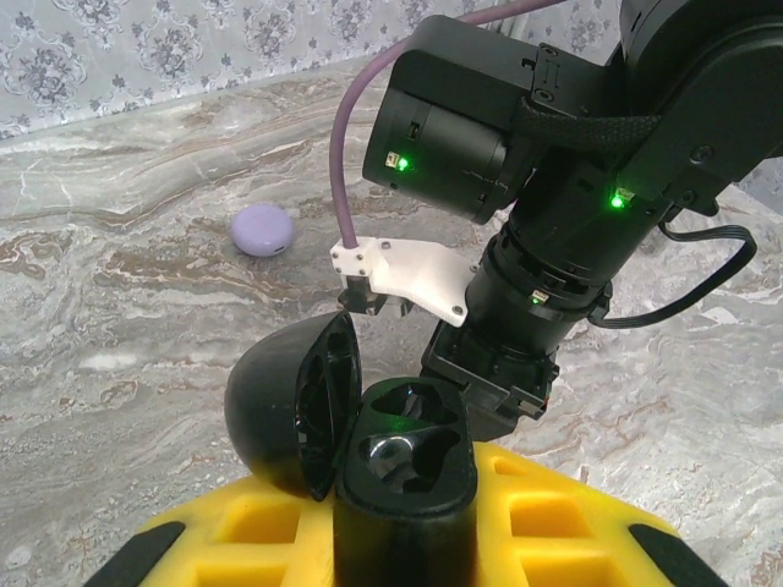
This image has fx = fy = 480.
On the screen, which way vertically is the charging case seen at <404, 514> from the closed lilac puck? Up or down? down
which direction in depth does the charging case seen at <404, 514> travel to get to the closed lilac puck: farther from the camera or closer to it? farther
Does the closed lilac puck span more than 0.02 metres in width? yes
